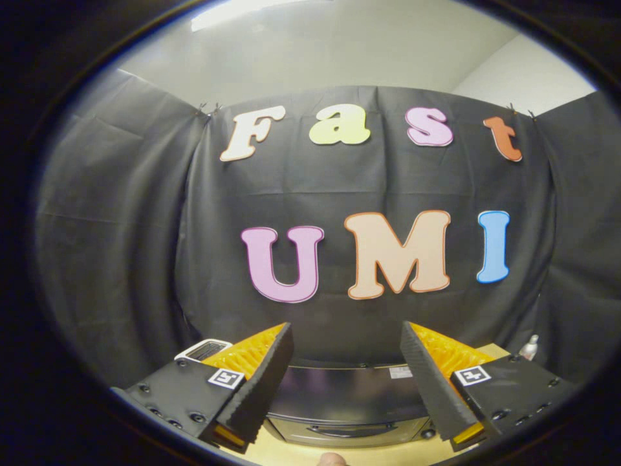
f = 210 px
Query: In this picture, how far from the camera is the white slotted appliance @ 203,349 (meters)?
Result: 0.532 m
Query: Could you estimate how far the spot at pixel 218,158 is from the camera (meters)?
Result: 0.793 m
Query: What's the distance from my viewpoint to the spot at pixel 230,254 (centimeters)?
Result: 74.7 cm
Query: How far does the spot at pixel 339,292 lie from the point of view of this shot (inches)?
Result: 26.0 in
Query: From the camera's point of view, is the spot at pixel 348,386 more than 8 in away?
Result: yes
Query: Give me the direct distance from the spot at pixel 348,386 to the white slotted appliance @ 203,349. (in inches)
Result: 18.8 in
